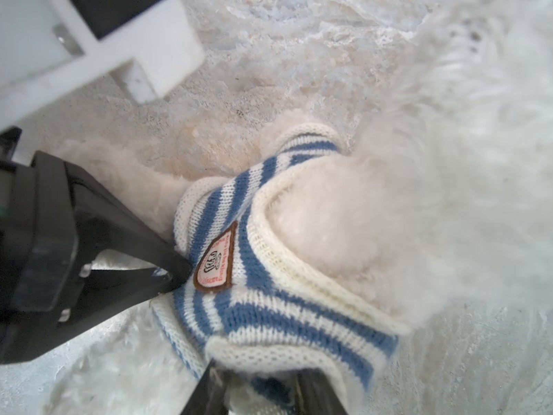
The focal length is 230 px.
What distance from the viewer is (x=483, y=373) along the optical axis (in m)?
0.214

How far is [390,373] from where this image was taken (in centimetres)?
19.3

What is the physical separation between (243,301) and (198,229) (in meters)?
0.064

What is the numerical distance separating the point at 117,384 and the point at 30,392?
0.054 m

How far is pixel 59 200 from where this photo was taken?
0.068 meters

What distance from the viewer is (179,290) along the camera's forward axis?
12.9cm

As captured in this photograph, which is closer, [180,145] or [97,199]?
[97,199]

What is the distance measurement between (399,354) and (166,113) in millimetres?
268

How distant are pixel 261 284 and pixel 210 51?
19.8 centimetres

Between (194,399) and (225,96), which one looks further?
(225,96)

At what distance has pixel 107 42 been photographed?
0.225 ft

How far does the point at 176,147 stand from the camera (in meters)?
0.182

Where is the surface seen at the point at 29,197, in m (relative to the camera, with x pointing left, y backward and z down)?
(0.071, -0.061, -0.003)

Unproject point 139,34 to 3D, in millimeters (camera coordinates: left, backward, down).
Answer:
(44, -74, -51)

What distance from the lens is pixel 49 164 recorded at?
0.281ft

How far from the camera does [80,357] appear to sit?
141mm

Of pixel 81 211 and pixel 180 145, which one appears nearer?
pixel 81 211

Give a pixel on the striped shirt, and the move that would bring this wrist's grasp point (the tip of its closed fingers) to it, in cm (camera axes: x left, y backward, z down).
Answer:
[262,305], offset (-0.3, 1.1, -2.4)
